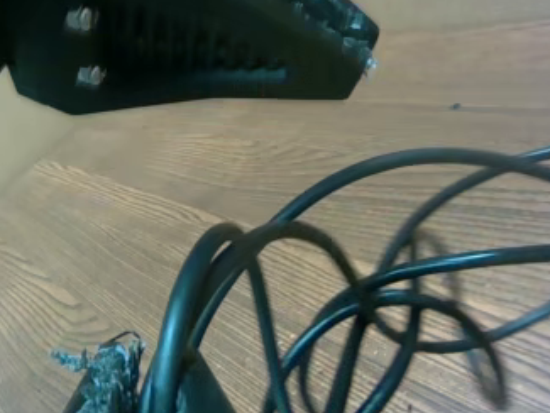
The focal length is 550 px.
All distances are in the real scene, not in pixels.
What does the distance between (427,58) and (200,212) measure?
0.325 m

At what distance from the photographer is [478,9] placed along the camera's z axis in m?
0.688

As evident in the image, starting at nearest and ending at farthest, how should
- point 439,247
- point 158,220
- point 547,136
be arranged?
1. point 439,247
2. point 547,136
3. point 158,220

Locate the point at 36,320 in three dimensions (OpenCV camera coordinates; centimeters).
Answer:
(-26.0, 12.7, 57.3)

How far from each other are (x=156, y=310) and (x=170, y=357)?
0.453 meters

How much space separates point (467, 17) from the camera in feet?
2.303

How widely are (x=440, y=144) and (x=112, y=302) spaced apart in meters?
0.352

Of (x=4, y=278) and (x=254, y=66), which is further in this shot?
(x=4, y=278)

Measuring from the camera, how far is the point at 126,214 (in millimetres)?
675

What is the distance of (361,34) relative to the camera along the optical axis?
0.423 ft

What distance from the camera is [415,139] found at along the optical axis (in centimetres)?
56.8

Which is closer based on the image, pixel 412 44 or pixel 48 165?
pixel 412 44

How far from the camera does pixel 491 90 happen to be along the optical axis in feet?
1.916

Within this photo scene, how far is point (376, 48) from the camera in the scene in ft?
2.486

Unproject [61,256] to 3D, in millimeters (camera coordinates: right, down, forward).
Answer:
(-266, 64, 659)

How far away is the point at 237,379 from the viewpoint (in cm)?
42.0

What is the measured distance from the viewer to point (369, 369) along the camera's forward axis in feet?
1.283

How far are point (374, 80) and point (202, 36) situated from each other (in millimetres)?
601

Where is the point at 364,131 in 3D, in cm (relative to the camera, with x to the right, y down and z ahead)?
(9.3, -8.1, 61.4)

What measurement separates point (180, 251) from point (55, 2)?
0.479 meters

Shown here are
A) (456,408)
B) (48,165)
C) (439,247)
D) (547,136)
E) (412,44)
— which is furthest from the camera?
(48,165)

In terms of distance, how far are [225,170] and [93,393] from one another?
23.54 inches
